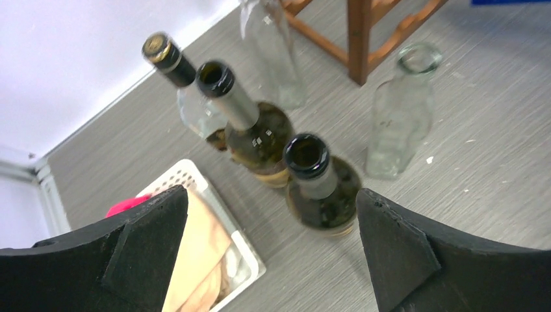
After rotating the image a quarter turn to the right, would the dark cap at [161, 52] sit above or below the dark bottle at [258, 128]?
=> above
With the camera's leftward direction counted as positive, is the sideways correction the gripper needs to line up with the dark cap at [161, 52] negative or positive?
=> positive
If the photo is trimmed a little at a time from the bottom, which of the dark cap at [161, 52] or the dark bottle at [258, 128] gets cut off first?
=> the dark bottle
